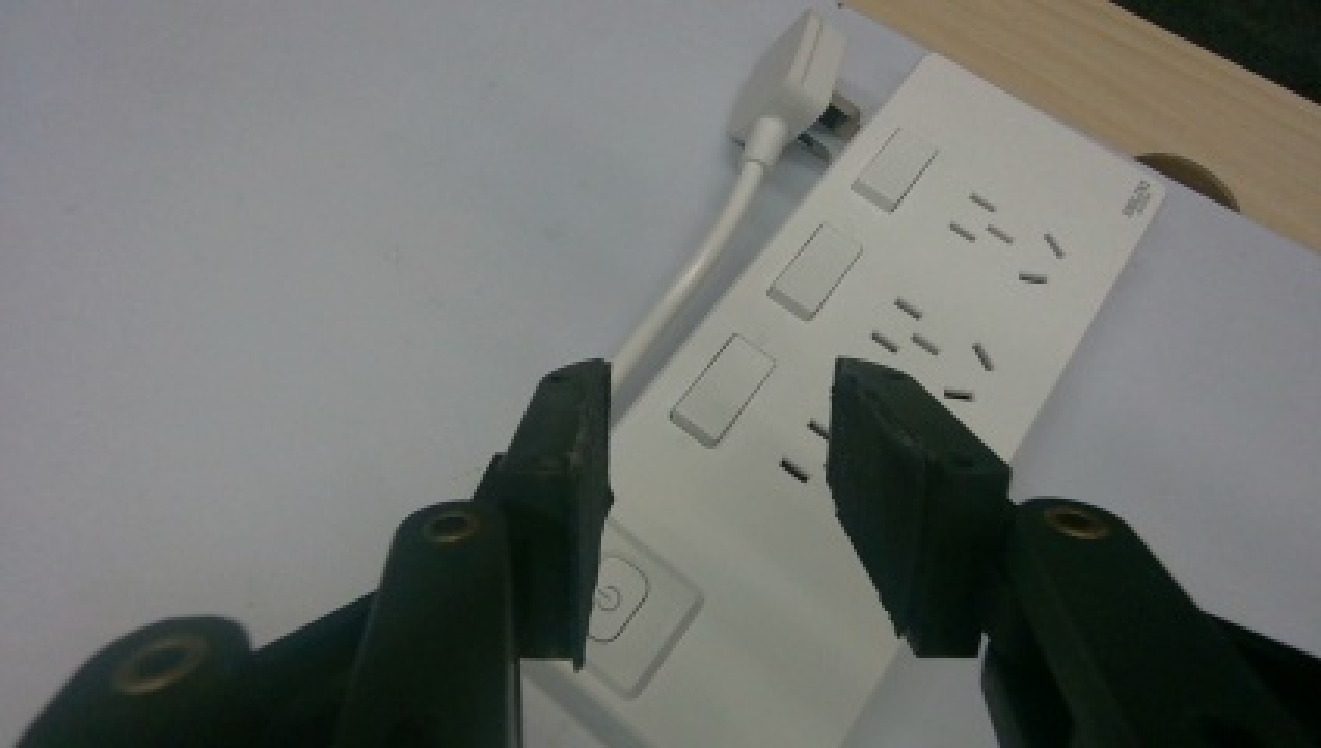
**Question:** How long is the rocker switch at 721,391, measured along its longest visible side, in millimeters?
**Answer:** I'd say 29 mm.

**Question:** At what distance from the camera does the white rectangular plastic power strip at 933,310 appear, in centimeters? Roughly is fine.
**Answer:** I'd say 18 cm.

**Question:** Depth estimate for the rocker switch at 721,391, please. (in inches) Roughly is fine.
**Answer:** Close to 7 in.

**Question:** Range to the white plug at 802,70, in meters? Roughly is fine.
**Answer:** About 0.20 m.

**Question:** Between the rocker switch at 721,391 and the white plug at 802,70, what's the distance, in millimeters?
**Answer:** Roughly 100 mm in a straight line.

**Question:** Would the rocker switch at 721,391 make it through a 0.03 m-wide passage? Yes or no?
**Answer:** Yes.

